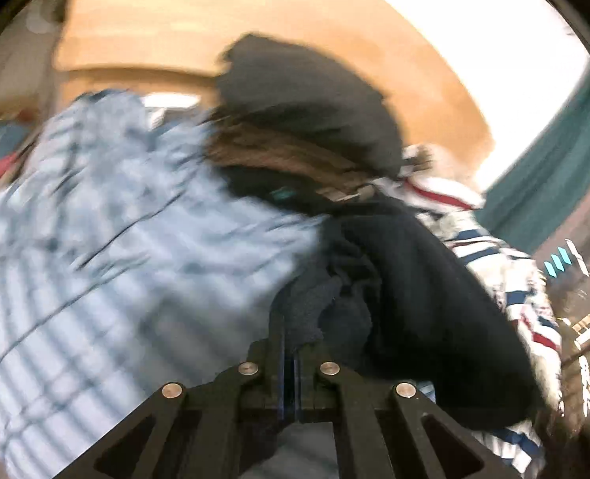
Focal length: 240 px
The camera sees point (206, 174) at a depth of 322 mm.
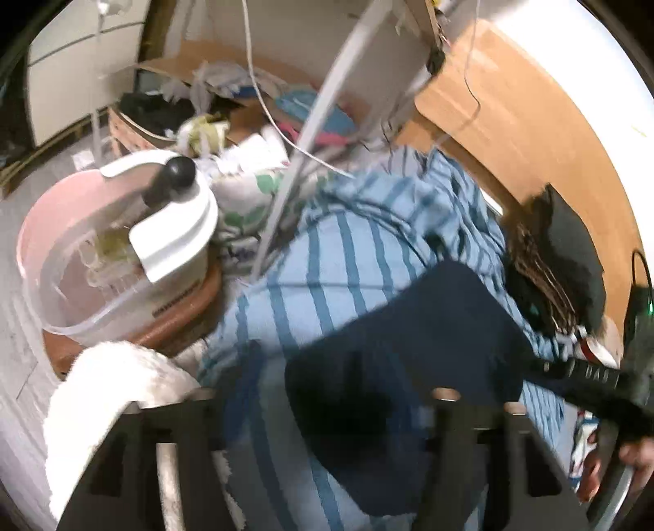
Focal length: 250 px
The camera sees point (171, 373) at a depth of 141 mm.
